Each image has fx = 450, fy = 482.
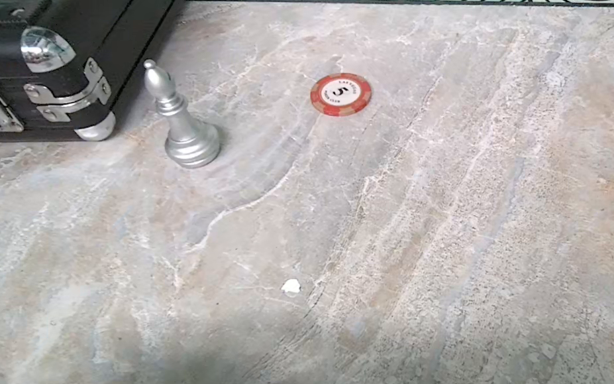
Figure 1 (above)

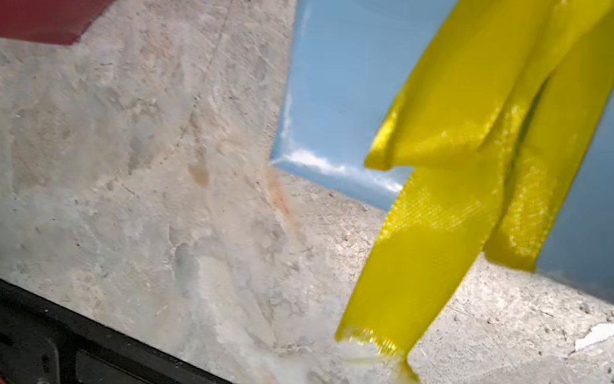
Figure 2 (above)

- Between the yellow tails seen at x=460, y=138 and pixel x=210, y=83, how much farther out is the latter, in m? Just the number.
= 0.139
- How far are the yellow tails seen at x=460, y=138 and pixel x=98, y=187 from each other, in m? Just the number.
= 0.227
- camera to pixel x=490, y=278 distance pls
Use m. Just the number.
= 0.157
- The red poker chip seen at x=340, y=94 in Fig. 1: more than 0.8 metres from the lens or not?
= no
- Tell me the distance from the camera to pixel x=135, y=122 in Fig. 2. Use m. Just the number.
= 0.244
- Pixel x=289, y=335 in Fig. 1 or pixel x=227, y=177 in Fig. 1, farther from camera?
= pixel x=227, y=177 in Fig. 1
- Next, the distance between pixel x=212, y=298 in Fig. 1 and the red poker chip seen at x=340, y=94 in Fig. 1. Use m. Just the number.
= 0.157
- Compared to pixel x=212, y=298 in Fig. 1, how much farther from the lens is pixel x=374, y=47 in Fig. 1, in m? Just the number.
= 0.121
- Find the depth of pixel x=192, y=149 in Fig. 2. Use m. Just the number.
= 0.228
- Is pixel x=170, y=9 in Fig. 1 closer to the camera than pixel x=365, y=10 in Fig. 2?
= no
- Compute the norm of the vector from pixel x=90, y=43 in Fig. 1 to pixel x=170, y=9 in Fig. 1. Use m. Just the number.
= 0.097
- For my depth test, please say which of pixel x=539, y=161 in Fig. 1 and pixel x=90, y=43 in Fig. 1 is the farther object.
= pixel x=90, y=43 in Fig. 1
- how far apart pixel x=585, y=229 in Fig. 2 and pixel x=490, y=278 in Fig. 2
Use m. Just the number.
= 0.091
